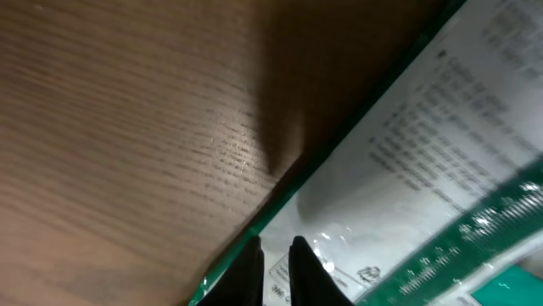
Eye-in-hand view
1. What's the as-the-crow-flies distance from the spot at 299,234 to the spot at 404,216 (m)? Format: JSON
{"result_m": 0.044}
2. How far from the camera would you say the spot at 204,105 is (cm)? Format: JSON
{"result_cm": 10.7}
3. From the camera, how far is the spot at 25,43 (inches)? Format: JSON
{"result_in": 4.3}
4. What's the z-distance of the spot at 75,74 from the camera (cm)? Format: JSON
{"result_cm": 11.0}
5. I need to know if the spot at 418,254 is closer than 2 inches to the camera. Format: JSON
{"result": false}
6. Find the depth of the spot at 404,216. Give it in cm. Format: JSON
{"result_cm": 11.2}
